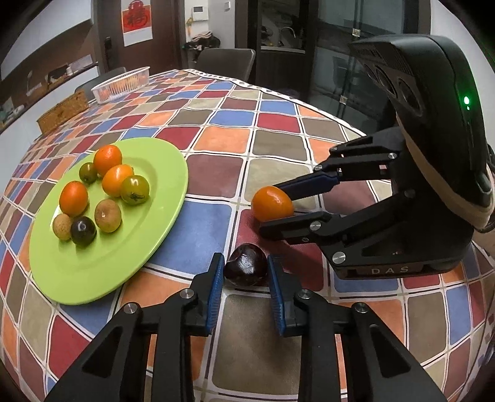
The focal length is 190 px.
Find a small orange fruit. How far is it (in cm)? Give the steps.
Position in the image: (270, 204)
Endpoints: (251, 206), (290, 199)
Size in the image = sqrt((290 - 251)**2 + (206 - 199)**2) = 40 px
True size ~ 3.0 cm
Distance = focal length * true size / size in the image = 190 * 3.0 / 40 = 14.2 cm
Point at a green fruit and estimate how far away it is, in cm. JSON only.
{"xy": [135, 189], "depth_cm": 15.0}
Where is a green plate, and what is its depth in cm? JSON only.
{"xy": [150, 155], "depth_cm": 20.0}
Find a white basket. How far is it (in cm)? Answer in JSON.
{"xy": [110, 90], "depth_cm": 47.2}
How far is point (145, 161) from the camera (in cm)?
19.8
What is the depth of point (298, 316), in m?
0.07
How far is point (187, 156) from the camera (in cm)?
22.2
